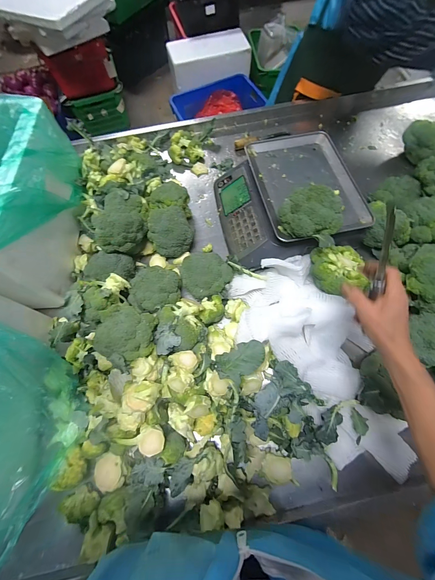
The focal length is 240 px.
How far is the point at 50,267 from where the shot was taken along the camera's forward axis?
0.561 metres

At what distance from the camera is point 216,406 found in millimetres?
459

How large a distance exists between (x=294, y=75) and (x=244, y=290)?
815mm

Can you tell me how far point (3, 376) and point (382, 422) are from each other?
700 mm

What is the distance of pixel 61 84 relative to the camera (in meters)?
1.544

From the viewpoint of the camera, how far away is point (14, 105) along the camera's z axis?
1.704 ft

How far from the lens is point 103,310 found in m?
0.507

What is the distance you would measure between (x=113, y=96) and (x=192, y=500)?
7.444ft

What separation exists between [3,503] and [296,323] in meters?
0.556

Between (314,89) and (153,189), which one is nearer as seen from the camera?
(153,189)

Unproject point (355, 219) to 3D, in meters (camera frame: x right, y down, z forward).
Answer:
(0.328, -0.167, 0.579)

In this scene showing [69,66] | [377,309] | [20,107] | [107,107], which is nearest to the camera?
[377,309]

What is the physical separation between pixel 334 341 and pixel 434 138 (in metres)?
0.626

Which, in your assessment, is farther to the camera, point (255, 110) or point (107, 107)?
point (107, 107)

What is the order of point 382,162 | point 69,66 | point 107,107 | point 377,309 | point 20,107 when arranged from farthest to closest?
point 107,107 > point 69,66 > point 382,162 > point 20,107 > point 377,309

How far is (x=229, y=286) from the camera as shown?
625 millimetres

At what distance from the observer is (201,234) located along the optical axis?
69.9cm

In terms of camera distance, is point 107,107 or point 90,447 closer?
point 90,447

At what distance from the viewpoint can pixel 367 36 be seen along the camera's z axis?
0.555 m

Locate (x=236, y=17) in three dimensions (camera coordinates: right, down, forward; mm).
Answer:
(124, -1790, 1596)

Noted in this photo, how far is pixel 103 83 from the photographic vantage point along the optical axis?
163.7 centimetres

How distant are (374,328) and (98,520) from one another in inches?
22.15

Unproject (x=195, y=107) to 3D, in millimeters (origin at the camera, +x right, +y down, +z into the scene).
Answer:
(-155, -1275, 1694)
